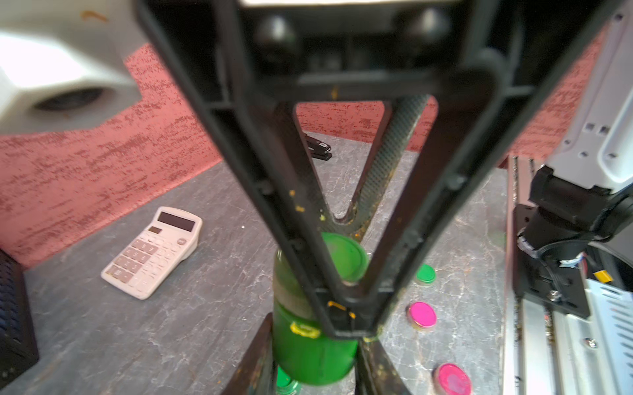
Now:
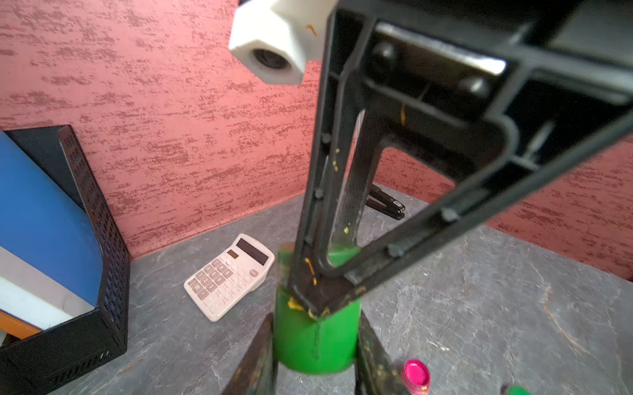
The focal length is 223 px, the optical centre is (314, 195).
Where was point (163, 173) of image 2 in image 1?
[33, 158]
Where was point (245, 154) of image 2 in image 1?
[146, 120]
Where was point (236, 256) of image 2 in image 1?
[159, 230]
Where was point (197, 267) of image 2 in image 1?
[115, 254]
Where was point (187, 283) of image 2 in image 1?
[105, 273]
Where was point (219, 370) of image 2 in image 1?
[157, 339]
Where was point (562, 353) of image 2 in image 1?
[451, 231]
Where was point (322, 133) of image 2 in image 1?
moved
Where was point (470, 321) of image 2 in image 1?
hidden
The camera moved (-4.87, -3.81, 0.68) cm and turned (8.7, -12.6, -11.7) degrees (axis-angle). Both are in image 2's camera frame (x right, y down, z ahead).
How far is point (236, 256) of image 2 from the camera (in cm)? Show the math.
In image 1: (159, 230)
Lens distortion: small
With the camera's turn undone = (159, 230) rotated by (-8.7, 12.6, 11.7) degrees = (214, 234)
Parallax in x = 214 − 236 = -22 px
Pixels from centre = 214 − 314 = -100 px
Depth = (focal length × move right − pixels from centre × move ahead) ÷ parallax = (223 × (-4.87) − (-100) × 0.68) ÷ (-22) = (-1086.01 − (-68)) ÷ (-22) = -1018.01 ÷ (-22) = 46.3 cm
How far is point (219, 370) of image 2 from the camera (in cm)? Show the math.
In image 1: (157, 339)
Lens distortion: small, but non-square pixels can throw off triangulation
Depth ≈ 30.5 cm
